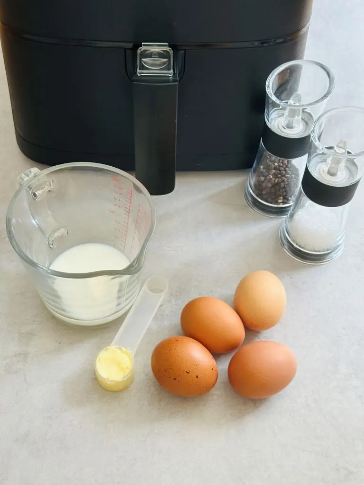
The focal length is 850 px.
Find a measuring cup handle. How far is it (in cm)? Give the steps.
Position in the image: (40, 203)
Edge pixels: (28, 168), (54, 245)
Apparent size = sqrt((54 - 28)^2 + (245 - 168)^2) = 81 px
Real size ≈ 7.0 cm
Depth = focal length * real size / apparent size = 850 * 7.0 / 81 = 73.5 cm
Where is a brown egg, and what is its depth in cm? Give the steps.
Position in the image: (184, 366)
Edge pixels: (154, 349), (214, 384)
Apparent size = sqrt((214 - 154)^2 + (384 - 349)^2) = 69 px
Real size ≈ 5.4 cm
Depth = focal length * real size / apparent size = 850 * 5.4 / 69 = 66.5 cm
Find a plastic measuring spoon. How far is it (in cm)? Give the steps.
Position in the image: (129, 338)
Edge pixels: (104, 388), (160, 276)
Apparent size = sqrt((160 - 104)^2 + (388 - 276)^2) = 125 px
Real size ≈ 10.6 cm
Depth = focal length * real size / apparent size = 850 * 10.6 / 125 = 72.1 cm
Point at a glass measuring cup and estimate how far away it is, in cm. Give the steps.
Position in the image: (75, 224)
Edge pixels: (63, 165), (105, 322)
Apparent size = sqrt((105 - 63)^2 + (322 - 165)^2) = 163 px
Real size ≈ 14.1 cm
Depth = focal length * real size / apparent size = 850 * 14.1 / 163 = 73.5 cm
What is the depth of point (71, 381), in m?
0.690
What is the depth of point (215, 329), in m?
0.681
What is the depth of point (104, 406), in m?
0.679
